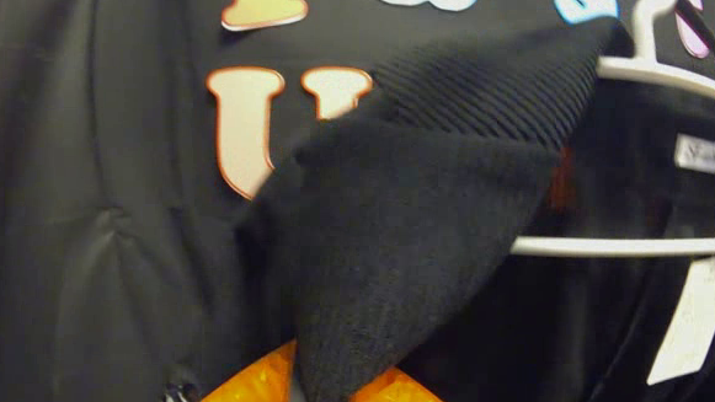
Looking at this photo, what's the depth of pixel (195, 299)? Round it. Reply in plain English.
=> That's 0.94 m.
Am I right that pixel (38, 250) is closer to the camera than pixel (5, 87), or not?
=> Nope
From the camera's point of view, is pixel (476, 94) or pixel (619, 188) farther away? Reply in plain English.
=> I think pixel (619, 188).
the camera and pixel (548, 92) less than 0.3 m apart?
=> Yep
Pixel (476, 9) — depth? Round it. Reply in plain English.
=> Close to 0.75 m.
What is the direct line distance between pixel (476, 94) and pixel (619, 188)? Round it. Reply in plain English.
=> About 0.09 m, straight-line.
